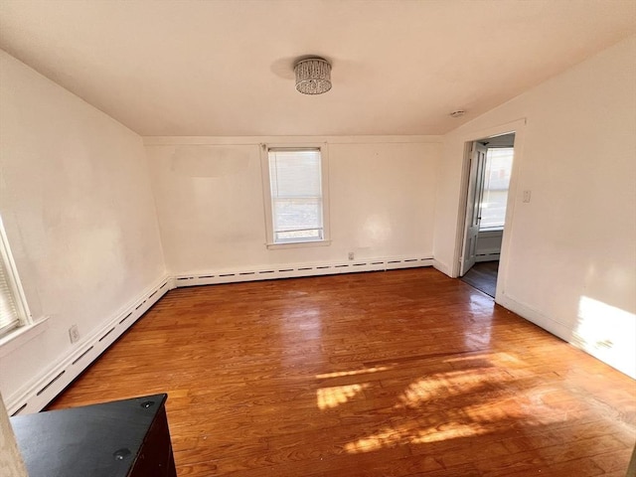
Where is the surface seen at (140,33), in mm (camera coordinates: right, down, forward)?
(-1134, -1312, 1640)

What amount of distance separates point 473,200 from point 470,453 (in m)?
3.08

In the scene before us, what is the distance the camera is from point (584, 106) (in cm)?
203

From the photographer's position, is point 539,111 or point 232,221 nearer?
point 539,111

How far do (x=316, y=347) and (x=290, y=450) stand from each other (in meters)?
0.90

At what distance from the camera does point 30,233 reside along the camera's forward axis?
172cm

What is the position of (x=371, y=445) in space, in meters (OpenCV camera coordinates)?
(0.29, 1.14, 1.41)

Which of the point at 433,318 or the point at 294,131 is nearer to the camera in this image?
the point at 433,318

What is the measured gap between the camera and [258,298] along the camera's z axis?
3.27 meters

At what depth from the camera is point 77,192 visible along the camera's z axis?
7.09ft

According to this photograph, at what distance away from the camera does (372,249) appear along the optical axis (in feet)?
13.4

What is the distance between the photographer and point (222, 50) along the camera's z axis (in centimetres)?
183

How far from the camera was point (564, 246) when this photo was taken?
2246mm

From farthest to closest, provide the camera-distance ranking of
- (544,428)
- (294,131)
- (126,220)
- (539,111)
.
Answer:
(294,131)
(126,220)
(539,111)
(544,428)

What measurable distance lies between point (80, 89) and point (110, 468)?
2.81 meters

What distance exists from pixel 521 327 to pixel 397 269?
1.84 meters

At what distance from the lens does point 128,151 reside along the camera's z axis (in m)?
2.95

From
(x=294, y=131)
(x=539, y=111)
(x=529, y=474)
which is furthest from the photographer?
(x=294, y=131)

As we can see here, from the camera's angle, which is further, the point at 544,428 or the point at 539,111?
the point at 539,111

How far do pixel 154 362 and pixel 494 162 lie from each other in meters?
5.27

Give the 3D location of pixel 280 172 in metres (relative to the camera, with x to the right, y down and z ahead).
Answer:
(-0.53, -0.94, 3.65)

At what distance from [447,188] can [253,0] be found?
329 centimetres

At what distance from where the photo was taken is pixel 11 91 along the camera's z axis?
1657mm
